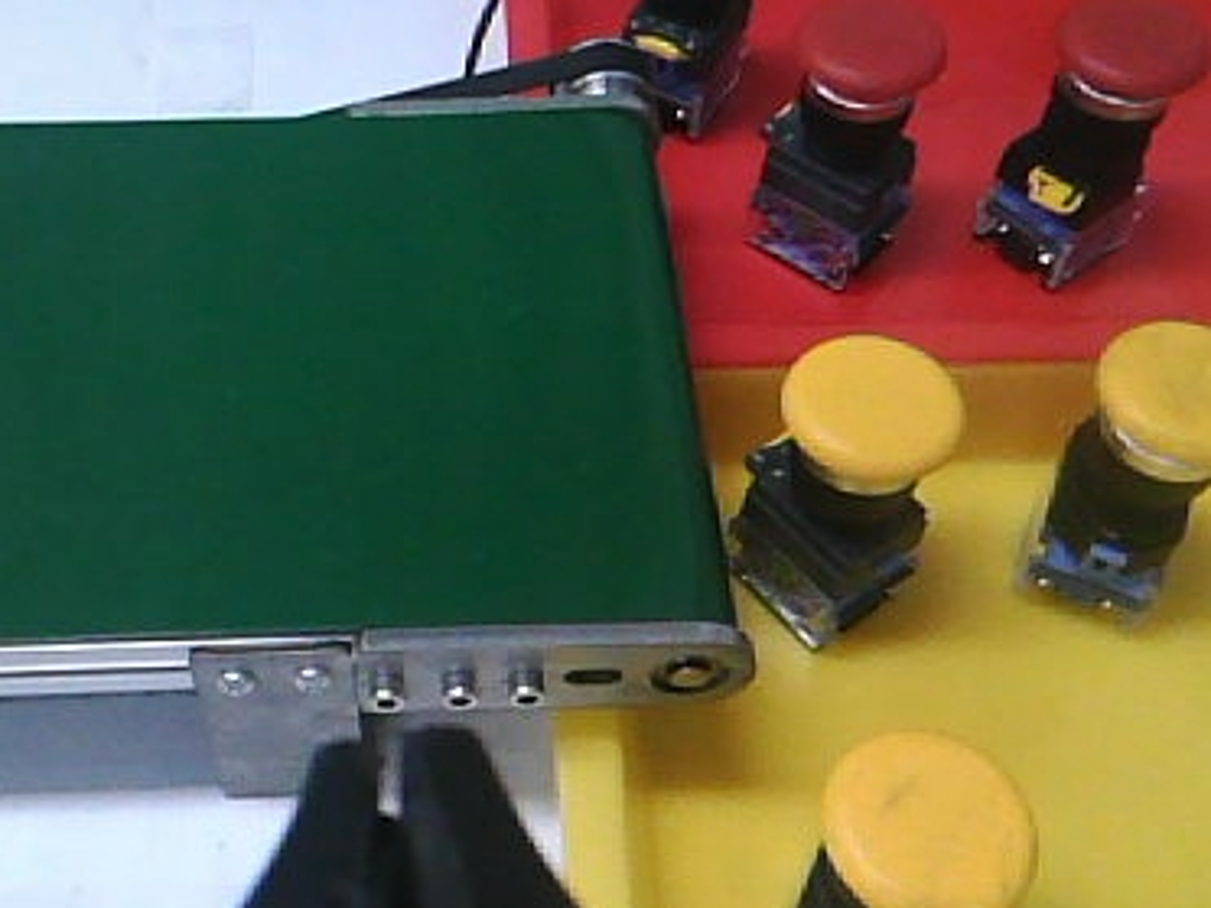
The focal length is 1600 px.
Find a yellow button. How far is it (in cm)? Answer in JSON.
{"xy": [929, 828], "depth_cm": 28.7}
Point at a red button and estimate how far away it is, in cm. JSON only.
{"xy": [1137, 47], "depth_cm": 40.5}
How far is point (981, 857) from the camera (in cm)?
28.4
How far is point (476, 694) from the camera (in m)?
0.327
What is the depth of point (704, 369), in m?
0.408
